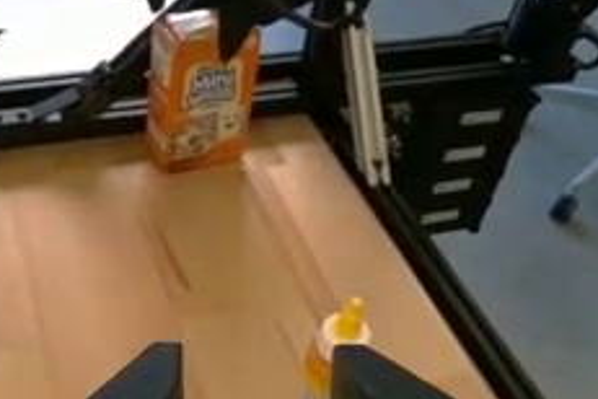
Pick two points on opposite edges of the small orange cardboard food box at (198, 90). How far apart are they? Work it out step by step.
True size ≈ 8.2 cm
Edge pixels: (152, 88), (253, 94)
Size in pixels = sqrt((253 - 152)^2 + (94 - 88)^2) = 101 px
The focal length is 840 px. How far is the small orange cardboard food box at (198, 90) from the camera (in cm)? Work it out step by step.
Distance = focal length * true size / size in pixels = 840 * 8.2 / 101 = 68.2 cm
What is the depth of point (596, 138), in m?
2.219
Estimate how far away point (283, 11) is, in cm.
50.4
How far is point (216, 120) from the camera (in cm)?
67.3
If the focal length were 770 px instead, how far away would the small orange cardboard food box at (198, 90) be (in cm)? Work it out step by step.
Distance = focal length * true size / size in pixels = 770 * 8.2 / 101 = 62.5 cm
